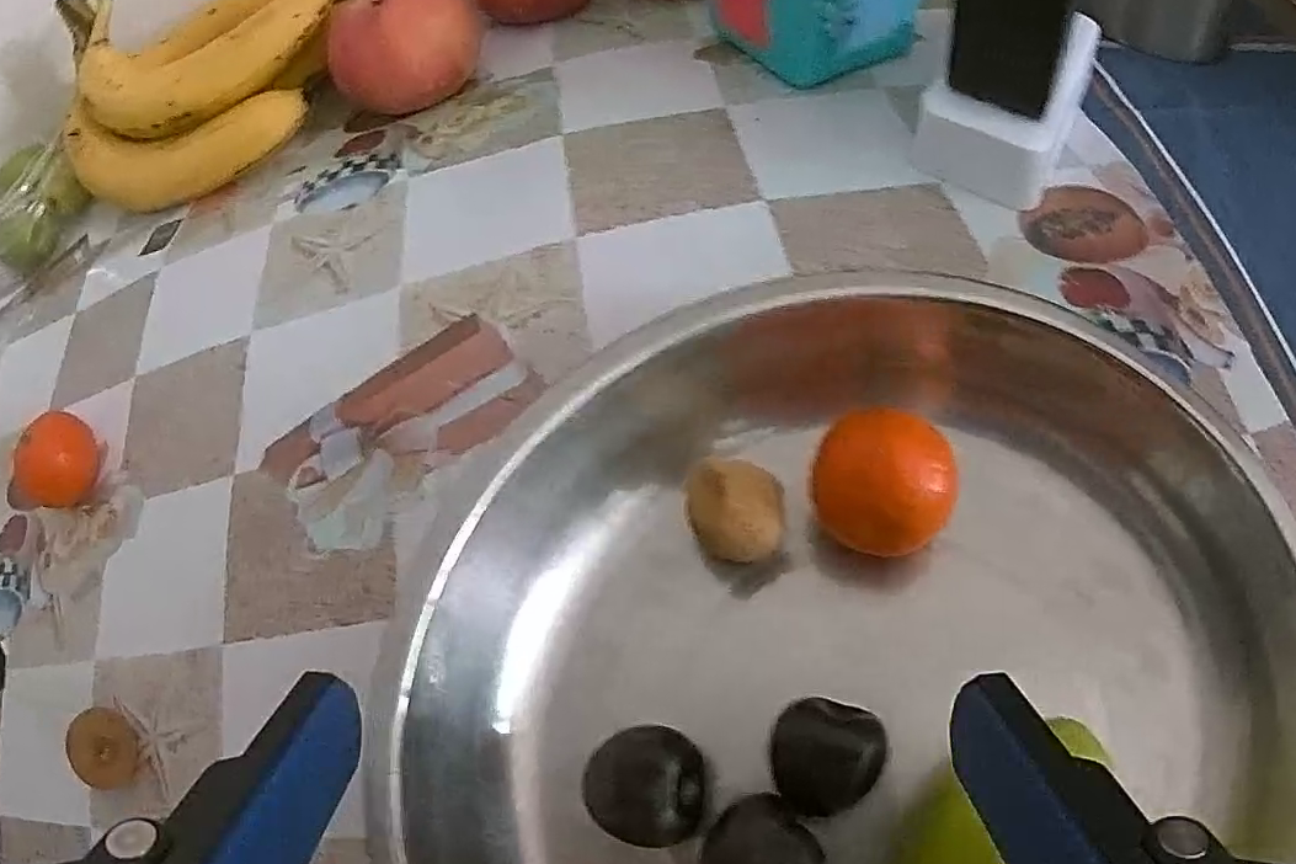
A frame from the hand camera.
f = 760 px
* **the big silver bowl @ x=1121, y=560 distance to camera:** 174 mm
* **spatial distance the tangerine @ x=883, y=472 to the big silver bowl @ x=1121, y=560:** 78 mm
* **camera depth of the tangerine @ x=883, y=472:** 168 mm
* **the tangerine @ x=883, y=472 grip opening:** 36 mm
